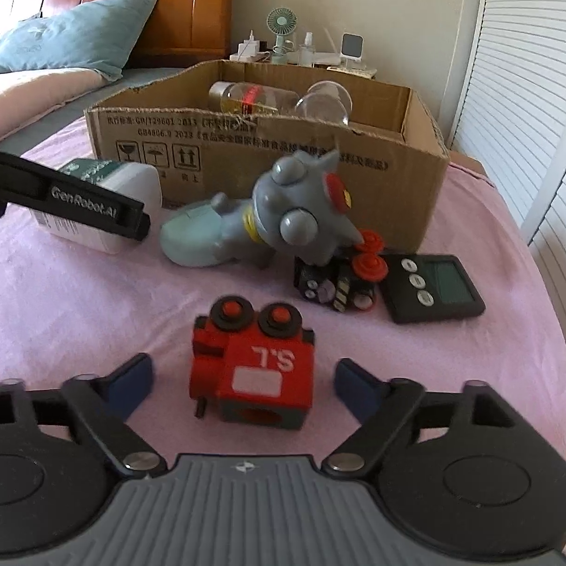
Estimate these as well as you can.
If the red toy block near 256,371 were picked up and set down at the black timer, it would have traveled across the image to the right.
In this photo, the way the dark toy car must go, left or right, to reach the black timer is right.
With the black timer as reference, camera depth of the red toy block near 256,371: closer.
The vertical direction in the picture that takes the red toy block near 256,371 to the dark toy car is up.
